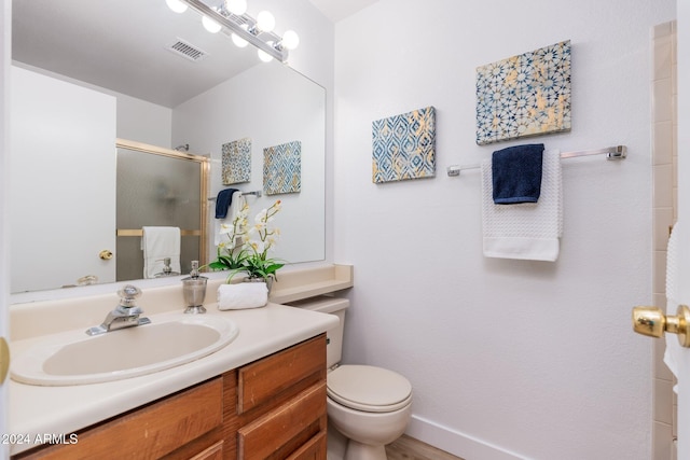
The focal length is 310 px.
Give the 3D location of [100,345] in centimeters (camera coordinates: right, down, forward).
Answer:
(-68, 32, 87)

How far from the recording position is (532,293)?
51.9 inches

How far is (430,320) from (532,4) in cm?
147

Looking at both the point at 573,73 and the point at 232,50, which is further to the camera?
the point at 232,50

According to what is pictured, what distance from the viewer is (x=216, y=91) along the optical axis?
141 centimetres

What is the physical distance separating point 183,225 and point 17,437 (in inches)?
35.0

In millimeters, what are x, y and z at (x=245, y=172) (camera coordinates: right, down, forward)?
(-483, -277, 1522)

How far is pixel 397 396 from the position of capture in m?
1.27

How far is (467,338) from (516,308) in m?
0.27

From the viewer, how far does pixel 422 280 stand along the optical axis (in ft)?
5.25

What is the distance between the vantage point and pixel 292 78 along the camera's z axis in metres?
1.74

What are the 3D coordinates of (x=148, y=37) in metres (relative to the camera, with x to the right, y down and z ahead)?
(-0.75, -0.74, 1.20)

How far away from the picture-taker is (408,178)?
1.62 m

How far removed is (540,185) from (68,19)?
5.73 feet

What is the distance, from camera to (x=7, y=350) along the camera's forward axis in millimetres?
346

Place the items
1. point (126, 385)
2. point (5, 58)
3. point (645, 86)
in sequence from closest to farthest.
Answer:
point (5, 58) → point (126, 385) → point (645, 86)

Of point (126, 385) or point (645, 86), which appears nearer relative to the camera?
point (126, 385)

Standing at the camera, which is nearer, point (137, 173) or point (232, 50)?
point (137, 173)

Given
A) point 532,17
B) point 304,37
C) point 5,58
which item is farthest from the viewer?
point 304,37

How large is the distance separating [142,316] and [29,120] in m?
0.67

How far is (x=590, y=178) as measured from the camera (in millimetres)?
1206

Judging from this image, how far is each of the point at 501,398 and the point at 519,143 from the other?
111 centimetres

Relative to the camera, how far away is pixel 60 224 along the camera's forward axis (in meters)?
0.97
